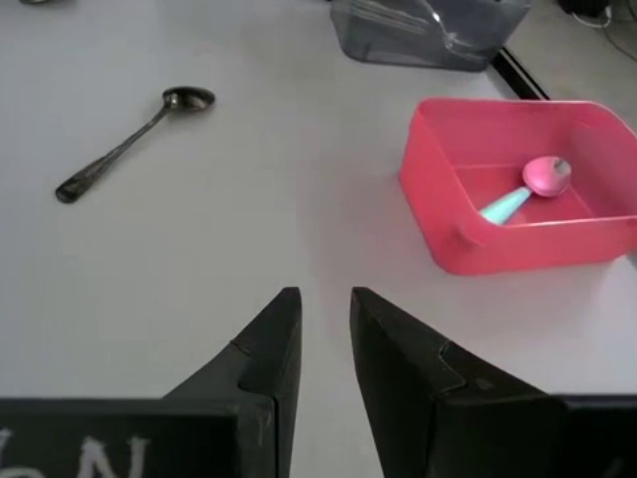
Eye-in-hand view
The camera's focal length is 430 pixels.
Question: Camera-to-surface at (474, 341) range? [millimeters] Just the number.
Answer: 287

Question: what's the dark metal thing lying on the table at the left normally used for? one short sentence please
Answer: it's a spoon, used for eating or stirring food.

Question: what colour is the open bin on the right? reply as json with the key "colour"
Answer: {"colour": "pink"}

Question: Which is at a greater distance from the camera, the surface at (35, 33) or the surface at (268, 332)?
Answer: surface at (35, 33)

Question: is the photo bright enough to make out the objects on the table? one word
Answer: yes

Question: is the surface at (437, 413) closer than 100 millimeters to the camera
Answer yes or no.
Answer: Yes

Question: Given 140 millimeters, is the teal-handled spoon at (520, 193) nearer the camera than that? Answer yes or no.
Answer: No

